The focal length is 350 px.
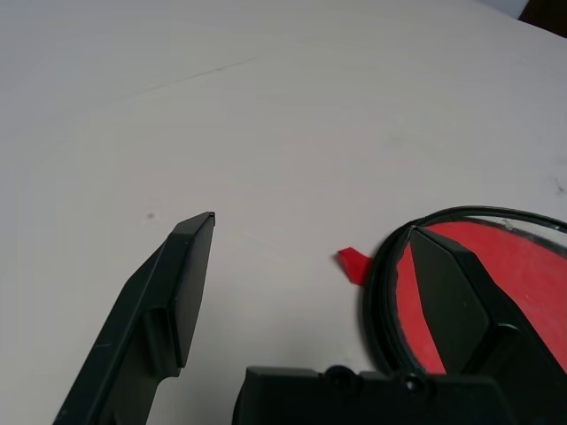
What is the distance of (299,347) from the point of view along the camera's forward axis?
0.210 m

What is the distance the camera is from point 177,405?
0.188 metres

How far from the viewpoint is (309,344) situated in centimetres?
21.1

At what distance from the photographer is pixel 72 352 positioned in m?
0.197

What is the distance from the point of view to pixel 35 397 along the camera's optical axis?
18.2 cm

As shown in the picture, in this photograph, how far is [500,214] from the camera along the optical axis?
0.915 ft

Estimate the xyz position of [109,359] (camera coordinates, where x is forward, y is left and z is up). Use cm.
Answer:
(6.5, 3.3, -2.7)

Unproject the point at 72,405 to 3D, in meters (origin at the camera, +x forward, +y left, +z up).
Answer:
(0.058, 0.035, -0.032)

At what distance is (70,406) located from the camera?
0.058 metres

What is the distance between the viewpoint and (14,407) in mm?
179

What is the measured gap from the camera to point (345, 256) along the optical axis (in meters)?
0.248

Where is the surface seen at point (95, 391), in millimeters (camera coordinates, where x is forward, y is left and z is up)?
(60, 33, -31)
